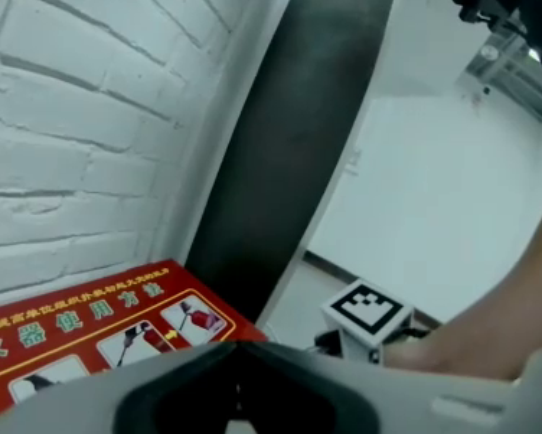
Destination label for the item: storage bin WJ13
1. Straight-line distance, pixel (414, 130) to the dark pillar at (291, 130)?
296.3 cm.
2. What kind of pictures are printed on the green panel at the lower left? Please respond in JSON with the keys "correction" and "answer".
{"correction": "The panel is red, not green.", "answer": "It shows small instructional pictures that include a red fire extinguisher."}
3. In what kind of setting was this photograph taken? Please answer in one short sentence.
The photograph was taken indoors, beside a white-painted brick wall.
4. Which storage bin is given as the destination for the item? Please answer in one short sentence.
The destination is storage bin WJ13.
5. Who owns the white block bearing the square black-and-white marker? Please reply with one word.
Unknown
